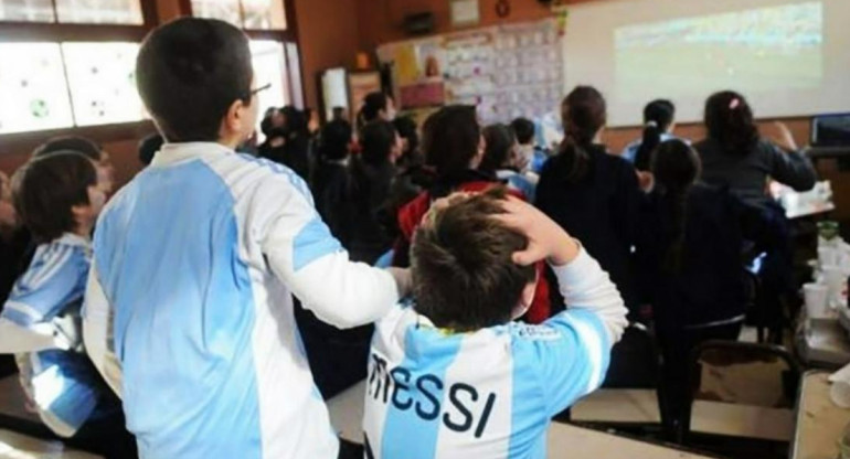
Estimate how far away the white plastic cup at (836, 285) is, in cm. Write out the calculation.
Edge pixels: (835, 265), (835, 305)
Physical size ≈ 11.2 cm
Size in pixels = 305 − 265 = 40 px
Focal length ≈ 670 px
Distance = focal length × physical size ÷ size in pixels = 670 × 11.2 ÷ 40 = 187.6 cm
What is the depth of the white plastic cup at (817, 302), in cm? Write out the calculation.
Edge pixels: (815, 282), (815, 318)
Physical size ≈ 9.8 cm
Size in pixels = 318 − 282 = 36 px
Distance = focal length × physical size ÷ size in pixels = 670 × 9.8 ÷ 36 = 182.4 cm
